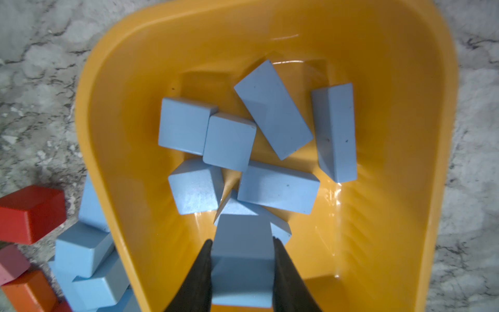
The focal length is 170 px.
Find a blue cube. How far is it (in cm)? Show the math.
Pixel: (231, 133)
Edges: (206, 136), (252, 147)
Size in the image = sqrt((252 - 206)^2 + (147 - 136)^2) = 47 px
Actual size: about 3.0 cm
Depth = focal length * actual size / size in the image = 170 * 3.0 / 47 = 10.9 cm
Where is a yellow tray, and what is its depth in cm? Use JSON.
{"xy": [184, 48], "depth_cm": 9.0}
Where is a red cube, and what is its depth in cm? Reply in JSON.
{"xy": [44, 199], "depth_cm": 14.7}
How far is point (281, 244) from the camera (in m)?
0.09
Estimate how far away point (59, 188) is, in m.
0.16
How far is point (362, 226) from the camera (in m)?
0.14
